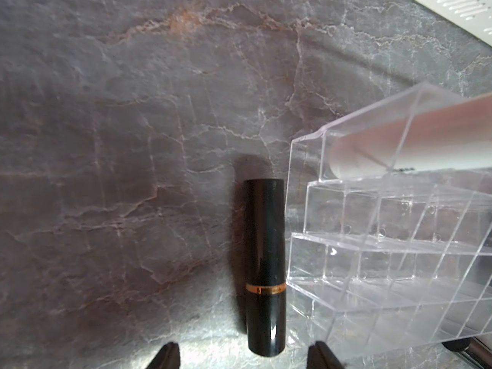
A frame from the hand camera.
Input: Give an estimate of the overall length of the lone black lipstick near (266,266). [cm]
Output: 7.8 cm
Input: Of the organizer near (395,259) and the lone black lipstick near (266,266), which is a longer way from the camera?
Output: The organizer
Input: Looking at the picture, what's the actual width of the lone black lipstick near (266,266), in cm?
Output: 1.9 cm
Input: Need depth of the table near (59,179) from the camera. [cm]
Output: 10.2 cm
